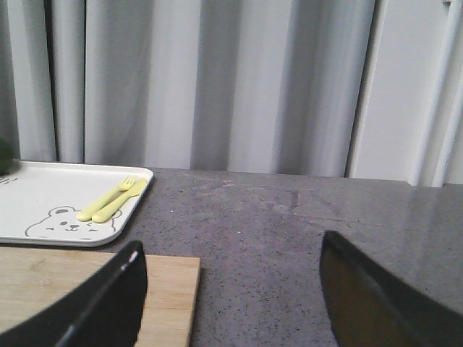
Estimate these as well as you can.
As viewed from the wrist camera, by how much is the cutting board at column 36, row 276 above or below the gripper's line, in centimeters? No need to be exact. Number only. Positive means up.

-17

How far should you strafe to line up with the cutting board at column 36, row 276, in centimeters? No need to be exact. Number only. Positive means right.

-20

How far past the fingertips, in the pointing direction, is the cutting board at column 36, row 276, in centimeters? No need to be exact. Number only.

21

